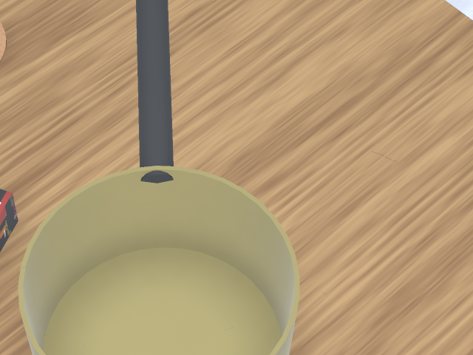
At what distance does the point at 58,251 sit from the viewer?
2.807 ft

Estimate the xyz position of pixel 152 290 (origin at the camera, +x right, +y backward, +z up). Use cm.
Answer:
(-5.7, -90.0, -7.7)

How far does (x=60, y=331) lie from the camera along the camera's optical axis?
2.891 feet

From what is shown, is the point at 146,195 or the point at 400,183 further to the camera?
the point at 400,183

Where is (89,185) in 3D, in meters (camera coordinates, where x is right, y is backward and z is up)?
(-0.093, -0.838, -0.005)

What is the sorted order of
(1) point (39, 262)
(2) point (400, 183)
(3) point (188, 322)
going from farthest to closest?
(2) point (400, 183), (3) point (188, 322), (1) point (39, 262)

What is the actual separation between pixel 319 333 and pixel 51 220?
199 mm

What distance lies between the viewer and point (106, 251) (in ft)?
2.965

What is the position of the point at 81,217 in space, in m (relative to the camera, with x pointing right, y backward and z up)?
(-0.100, -0.855, -0.026)

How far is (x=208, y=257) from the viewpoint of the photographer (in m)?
0.916

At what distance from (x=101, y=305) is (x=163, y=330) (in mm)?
46

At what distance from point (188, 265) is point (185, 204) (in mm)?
56

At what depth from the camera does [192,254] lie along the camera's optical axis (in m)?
0.917

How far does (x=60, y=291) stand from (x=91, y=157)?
122 mm

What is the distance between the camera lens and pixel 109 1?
1053 mm

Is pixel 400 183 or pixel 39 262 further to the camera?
pixel 400 183

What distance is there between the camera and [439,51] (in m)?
1.031

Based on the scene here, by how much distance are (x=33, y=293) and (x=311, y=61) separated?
312 millimetres

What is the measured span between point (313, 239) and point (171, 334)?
4.93 inches

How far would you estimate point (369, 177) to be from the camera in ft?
3.156

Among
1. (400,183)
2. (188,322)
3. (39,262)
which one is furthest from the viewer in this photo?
(400,183)

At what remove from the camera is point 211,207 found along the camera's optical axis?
87.0cm
